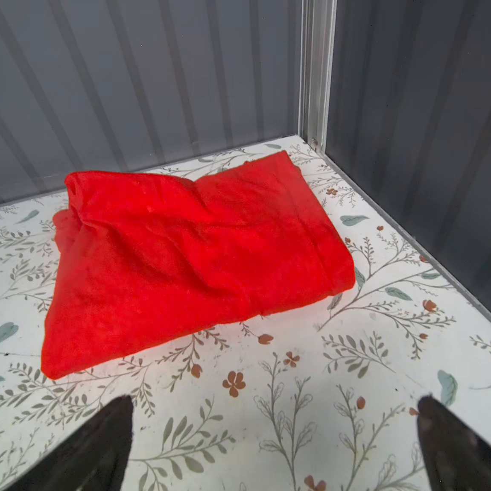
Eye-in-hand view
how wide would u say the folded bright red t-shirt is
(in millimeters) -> 247
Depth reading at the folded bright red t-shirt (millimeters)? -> 251
